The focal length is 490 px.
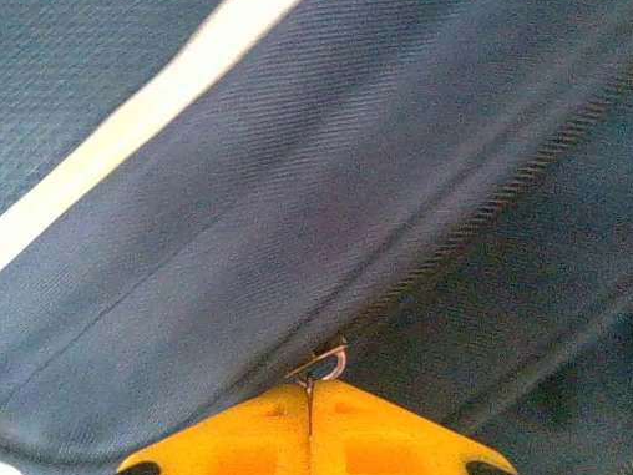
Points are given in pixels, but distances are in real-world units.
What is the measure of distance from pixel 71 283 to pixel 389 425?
69 mm

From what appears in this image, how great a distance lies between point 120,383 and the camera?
103 millimetres

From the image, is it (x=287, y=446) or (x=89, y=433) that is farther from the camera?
(x=89, y=433)

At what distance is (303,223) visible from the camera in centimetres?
9.3

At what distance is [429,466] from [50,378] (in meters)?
0.084

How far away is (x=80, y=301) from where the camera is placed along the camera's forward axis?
0.100 metres

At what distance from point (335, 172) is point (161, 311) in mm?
45

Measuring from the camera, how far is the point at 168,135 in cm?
8.8

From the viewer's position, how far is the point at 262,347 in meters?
0.098

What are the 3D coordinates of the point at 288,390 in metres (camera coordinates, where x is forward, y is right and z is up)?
(0.086, -0.005, -0.027)

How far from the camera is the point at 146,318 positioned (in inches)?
3.91

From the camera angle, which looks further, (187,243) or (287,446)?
(187,243)

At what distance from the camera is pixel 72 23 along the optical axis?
0.281 ft

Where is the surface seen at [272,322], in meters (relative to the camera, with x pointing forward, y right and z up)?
(0.097, -0.009, -0.017)

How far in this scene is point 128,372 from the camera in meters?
0.102

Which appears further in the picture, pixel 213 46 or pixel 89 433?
pixel 89 433
